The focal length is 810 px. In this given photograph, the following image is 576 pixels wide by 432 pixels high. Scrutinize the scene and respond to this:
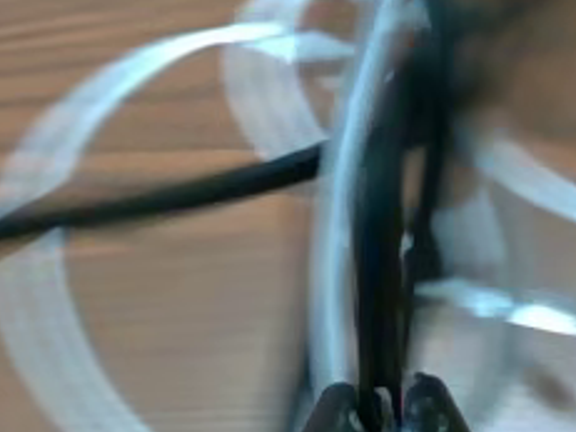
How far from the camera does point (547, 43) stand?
24.6 cm

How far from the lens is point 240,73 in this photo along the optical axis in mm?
286

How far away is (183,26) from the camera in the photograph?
0.294 m

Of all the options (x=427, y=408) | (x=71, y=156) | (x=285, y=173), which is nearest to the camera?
(x=427, y=408)

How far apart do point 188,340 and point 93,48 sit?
0.114m

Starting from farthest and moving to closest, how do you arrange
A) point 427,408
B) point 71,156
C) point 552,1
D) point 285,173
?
point 71,156 → point 285,173 → point 552,1 → point 427,408

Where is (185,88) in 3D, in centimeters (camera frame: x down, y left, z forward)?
(-4.6, 3.6, 29.4)

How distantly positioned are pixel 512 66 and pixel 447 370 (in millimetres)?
100

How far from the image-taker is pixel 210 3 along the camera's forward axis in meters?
0.290

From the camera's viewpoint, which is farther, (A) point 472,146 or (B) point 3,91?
(B) point 3,91

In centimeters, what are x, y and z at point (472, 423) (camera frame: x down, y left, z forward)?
(6.6, -6.0, 25.9)

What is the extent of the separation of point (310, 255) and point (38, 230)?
110mm

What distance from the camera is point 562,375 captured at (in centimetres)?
24.8

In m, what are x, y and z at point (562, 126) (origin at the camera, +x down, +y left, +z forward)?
(-0.028, -0.086, 0.245)

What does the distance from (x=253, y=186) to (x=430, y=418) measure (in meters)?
0.199

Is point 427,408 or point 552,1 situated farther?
point 552,1

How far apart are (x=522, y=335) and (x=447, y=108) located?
76mm

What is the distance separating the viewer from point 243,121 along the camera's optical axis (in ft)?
0.939

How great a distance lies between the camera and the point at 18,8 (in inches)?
12.61

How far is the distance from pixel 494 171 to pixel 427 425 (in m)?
0.176

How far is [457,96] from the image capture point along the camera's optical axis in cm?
25.7

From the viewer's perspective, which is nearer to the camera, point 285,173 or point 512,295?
point 512,295

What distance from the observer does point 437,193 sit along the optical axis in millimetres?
260
